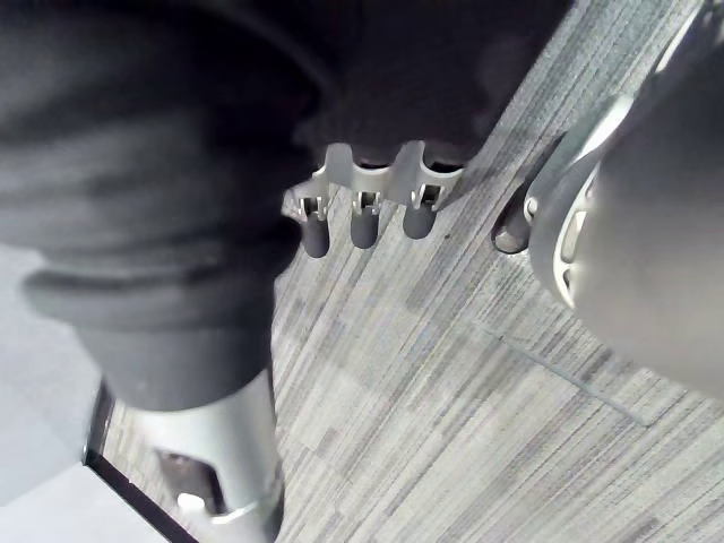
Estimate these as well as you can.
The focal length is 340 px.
Would you say the point at (487,206) sits under 100 cm away from the camera? Yes or no? yes
I need to know which is nearer the camera, the point at (97,456) or the point at (575,422). point at (575,422)
Of the point at (393,287) and the point at (684,301), which has the smaller depth? point at (684,301)
